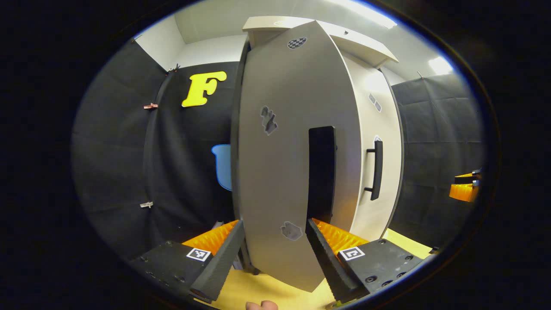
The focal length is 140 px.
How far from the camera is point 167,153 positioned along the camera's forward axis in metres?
0.660

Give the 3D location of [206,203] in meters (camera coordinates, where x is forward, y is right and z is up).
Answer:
(0.730, -0.417, -0.325)

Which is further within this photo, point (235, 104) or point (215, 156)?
point (215, 156)

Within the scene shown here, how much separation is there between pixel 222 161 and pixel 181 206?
1.474 ft

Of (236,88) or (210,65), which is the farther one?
(210,65)

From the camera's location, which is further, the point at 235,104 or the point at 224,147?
the point at 224,147

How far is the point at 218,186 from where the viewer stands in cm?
75.0

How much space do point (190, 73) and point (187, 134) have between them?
549 mm

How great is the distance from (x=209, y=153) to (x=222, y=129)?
0.176 metres

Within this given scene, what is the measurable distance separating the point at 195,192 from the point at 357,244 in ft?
2.821

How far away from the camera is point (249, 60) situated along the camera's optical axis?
0.981 ft

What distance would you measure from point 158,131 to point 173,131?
123 mm

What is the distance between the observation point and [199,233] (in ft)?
2.314

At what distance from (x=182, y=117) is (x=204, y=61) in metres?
0.578

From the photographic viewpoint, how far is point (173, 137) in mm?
673

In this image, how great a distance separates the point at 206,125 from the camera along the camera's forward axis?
0.738 m

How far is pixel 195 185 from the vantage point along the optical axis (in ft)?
2.351

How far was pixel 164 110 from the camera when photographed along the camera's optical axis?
63.8 centimetres

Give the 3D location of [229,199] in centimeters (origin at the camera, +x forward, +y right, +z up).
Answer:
(76.1, -27.3, -29.1)

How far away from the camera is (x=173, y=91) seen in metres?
0.658

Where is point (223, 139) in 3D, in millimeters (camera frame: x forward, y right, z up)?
(762, -301, 117)
